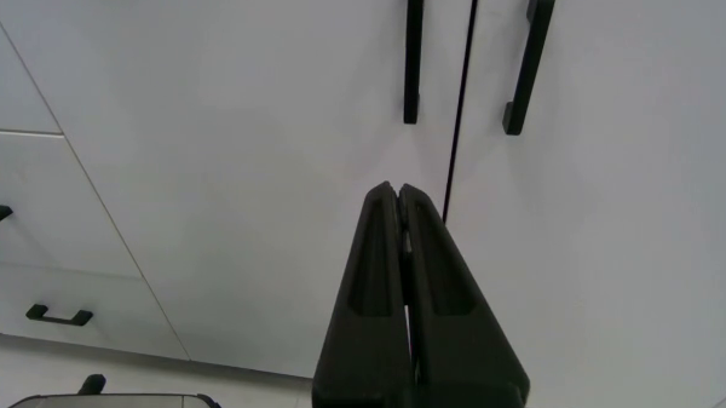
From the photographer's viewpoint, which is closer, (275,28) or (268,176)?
(275,28)

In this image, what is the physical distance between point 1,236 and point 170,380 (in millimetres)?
394

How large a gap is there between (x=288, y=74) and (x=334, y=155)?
0.083m

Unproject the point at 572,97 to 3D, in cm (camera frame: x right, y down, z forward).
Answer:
(15.7, -8.0, 28.9)

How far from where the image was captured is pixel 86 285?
0.573m

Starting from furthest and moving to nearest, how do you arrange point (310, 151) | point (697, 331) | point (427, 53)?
point (697, 331)
point (310, 151)
point (427, 53)

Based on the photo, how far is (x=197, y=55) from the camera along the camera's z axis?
1.014ft

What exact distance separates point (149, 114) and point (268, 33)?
0.145m

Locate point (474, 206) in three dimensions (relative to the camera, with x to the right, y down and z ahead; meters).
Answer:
(0.107, 0.003, 0.372)

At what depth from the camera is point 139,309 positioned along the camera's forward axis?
60.0 centimetres

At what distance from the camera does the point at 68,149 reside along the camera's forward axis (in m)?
0.398

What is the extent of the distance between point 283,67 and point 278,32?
0.027m

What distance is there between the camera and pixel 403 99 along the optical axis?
12.33 inches

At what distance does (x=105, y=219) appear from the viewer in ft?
1.525

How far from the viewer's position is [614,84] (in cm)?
27.8

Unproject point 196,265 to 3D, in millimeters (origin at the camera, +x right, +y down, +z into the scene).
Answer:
(-214, 80, 503)

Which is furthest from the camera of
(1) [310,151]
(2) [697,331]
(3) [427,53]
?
(2) [697,331]

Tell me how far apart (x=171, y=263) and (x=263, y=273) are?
123mm

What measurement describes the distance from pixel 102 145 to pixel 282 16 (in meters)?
0.240

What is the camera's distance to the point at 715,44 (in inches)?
9.92

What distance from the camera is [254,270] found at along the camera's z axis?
1.616 ft

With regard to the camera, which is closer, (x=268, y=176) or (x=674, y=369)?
(x=268, y=176)
